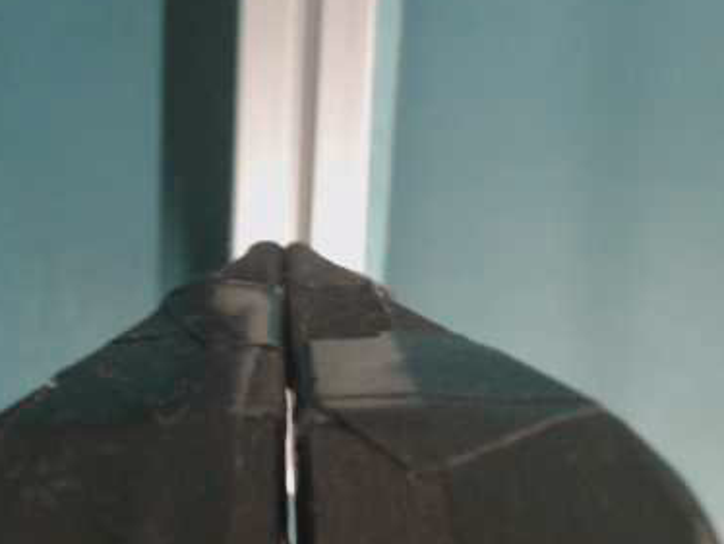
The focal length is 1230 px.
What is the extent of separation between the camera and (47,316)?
0.34m

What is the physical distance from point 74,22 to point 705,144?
6.78 inches

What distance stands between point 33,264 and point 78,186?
0.03 meters

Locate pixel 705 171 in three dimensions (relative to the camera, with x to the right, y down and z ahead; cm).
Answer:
(9.3, -2.7, 33.7)

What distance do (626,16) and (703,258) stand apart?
70 mm

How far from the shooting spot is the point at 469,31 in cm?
32.3

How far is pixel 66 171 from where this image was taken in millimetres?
329

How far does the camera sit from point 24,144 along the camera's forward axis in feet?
1.07

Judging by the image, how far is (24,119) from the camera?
32.5 cm

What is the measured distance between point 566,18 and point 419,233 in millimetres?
69

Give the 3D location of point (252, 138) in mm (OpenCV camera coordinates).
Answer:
(-25, -30, 278)

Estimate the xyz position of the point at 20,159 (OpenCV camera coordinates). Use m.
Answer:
(-0.092, -0.030, 0.328)

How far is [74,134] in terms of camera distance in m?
0.33

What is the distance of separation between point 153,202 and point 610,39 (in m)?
0.13

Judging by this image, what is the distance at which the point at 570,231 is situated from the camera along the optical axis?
33.9 centimetres

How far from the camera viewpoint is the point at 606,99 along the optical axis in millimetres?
329

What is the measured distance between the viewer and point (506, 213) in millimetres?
337

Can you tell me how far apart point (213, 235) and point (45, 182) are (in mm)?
48
